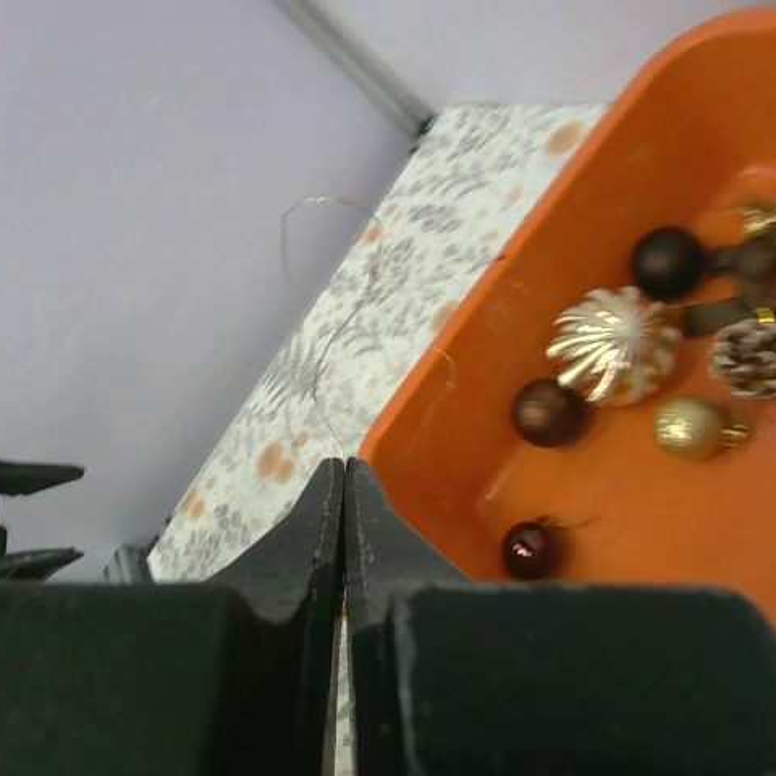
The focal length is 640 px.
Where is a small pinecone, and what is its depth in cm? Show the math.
Pixel: (760, 359)
Edge pixels: (759, 322), (759, 396)
Span in pixels = 396 - 322 = 74 px
Physical span: about 4.1 cm
Distance = focal length * physical span / span in pixels = 640 * 4.1 / 74 = 35.5 cm
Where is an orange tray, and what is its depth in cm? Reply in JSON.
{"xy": [754, 88], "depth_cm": 38.3}
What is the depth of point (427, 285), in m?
0.654
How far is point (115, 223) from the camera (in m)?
0.752
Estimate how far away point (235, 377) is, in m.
0.895
